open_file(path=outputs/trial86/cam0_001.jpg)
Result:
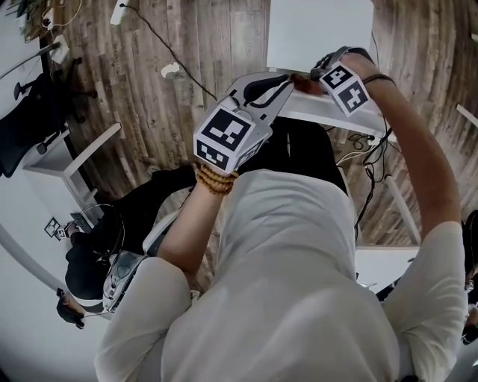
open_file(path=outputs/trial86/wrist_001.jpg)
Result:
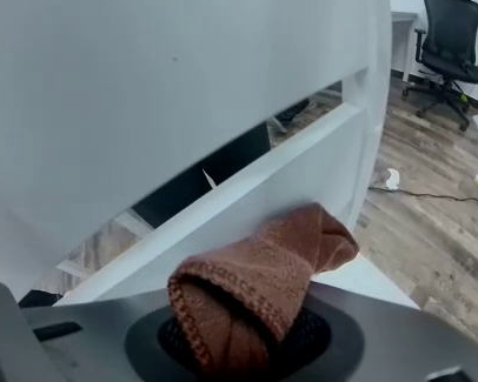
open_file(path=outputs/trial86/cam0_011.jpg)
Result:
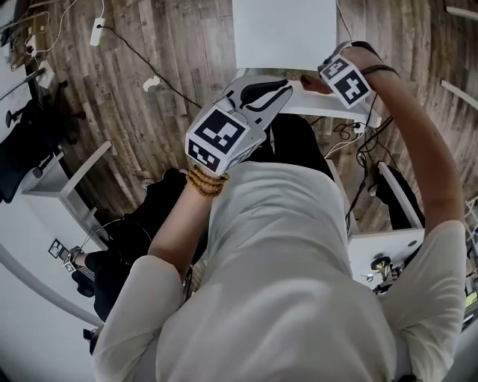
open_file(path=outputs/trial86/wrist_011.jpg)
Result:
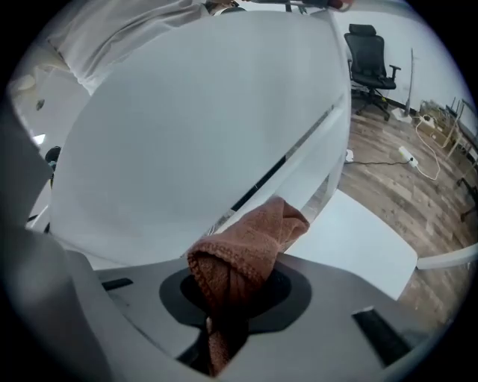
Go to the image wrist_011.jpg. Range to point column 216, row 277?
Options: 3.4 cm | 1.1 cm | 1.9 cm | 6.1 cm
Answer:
6.1 cm
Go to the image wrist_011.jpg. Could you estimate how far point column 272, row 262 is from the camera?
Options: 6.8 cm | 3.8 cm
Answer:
6.8 cm
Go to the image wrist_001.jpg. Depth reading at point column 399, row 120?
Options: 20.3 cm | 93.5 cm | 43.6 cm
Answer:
93.5 cm
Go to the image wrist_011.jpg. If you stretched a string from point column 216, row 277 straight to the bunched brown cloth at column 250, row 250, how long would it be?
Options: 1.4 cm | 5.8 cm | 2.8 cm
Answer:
2.8 cm
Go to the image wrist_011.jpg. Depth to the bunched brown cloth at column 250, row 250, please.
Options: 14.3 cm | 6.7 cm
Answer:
6.7 cm
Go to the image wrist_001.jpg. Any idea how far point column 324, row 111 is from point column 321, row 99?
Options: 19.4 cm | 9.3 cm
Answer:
19.4 cm
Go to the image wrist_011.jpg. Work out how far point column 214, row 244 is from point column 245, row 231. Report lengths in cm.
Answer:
2.7 cm
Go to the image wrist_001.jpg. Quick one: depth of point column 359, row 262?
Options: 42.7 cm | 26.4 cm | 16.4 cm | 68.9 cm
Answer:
26.4 cm
